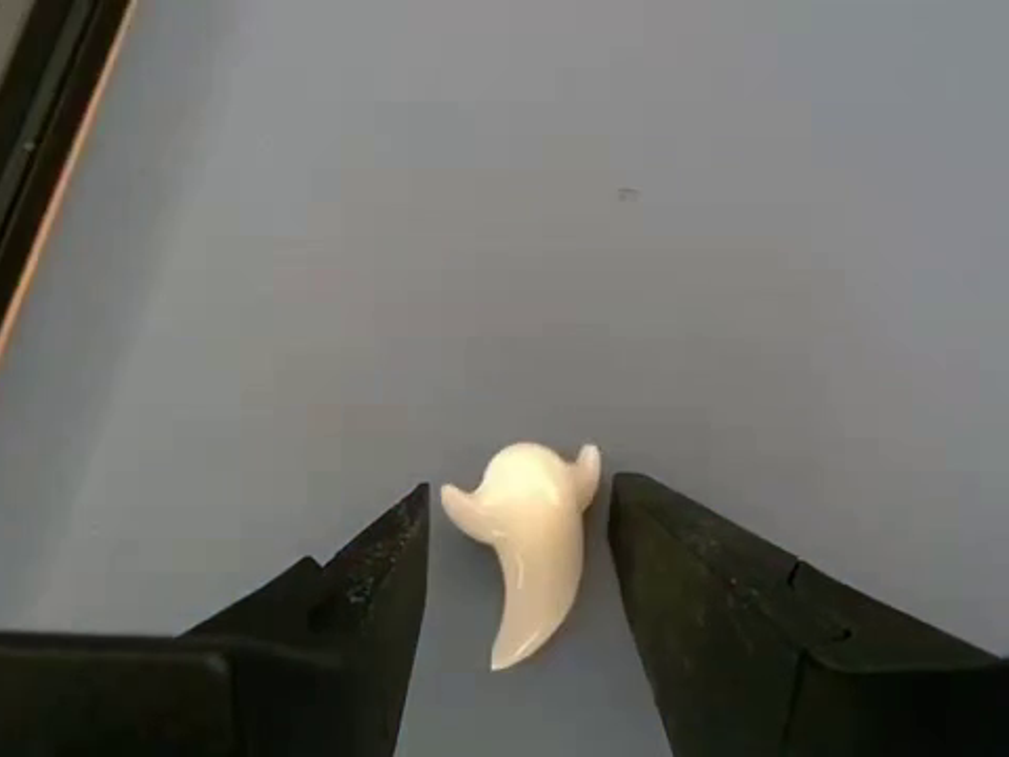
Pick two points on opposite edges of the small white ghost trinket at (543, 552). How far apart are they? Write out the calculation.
True size ≈ 2.7 cm
Edge pixels: (511, 446), (565, 621)
Size in pixels = √((565 − 511)² + (621 − 446)²) = 183 px
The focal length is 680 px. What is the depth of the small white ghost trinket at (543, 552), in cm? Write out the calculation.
Distance from the camera = focal length × true size / size in pixels = 680 × 2.7 / 183 = 10.0 cm
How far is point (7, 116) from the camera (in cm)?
12.3
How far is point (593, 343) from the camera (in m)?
0.113
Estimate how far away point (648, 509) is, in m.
0.089
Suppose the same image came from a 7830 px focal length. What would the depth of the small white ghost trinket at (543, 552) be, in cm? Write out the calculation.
Distance from the camera = focal length × true size / size in pixels = 7830 × 2.7 / 183 = 115.5 cm
